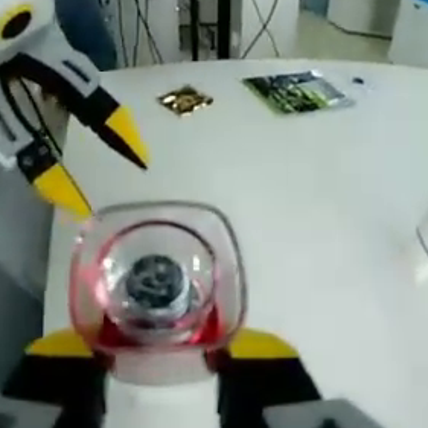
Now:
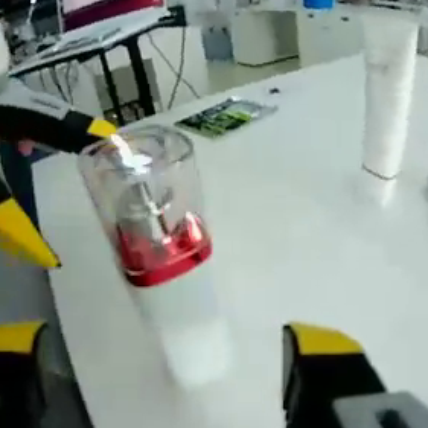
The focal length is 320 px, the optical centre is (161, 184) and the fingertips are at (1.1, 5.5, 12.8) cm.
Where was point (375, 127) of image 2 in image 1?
out of view
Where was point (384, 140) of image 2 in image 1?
out of view
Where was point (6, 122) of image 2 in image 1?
[41, 78]
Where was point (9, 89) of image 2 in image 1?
[49, 43]
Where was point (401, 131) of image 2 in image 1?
out of view
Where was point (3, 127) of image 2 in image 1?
[38, 79]
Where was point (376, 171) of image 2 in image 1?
[427, 244]
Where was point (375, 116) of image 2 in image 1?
out of view
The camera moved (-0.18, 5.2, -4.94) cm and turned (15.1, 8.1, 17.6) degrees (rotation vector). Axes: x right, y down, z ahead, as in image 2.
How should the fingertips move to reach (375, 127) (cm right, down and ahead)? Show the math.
In image 1: out of view, so can't triangulate
Estimated depth ≈ 25.1 cm
Right of the camera ≈ 20.3 cm
Down from the camera ≈ -5.5 cm
From the fingertips = (right, down, depth) − fingertips = (20.3, -5.5, 25.1) − (1.1, 5.5, 12.8) = (19.2, -11.0, 12.3) cm
Would the fingertips close on that exact spot? no
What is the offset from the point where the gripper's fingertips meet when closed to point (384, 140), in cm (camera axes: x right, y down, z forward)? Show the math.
In image 1: out of view, so can't triangulate
Estimated depth ≈ 24.7 cm
Right of the camera ≈ 21.1 cm
Down from the camera ≈ -4.2 cm
From the fingertips = (right, down, depth) − fingertips = (21.1, -4.2, 24.7) − (1.1, 5.5, 12.8) = (20.0, -9.7, 11.9) cm
Would the fingertips close on that exact spot? no
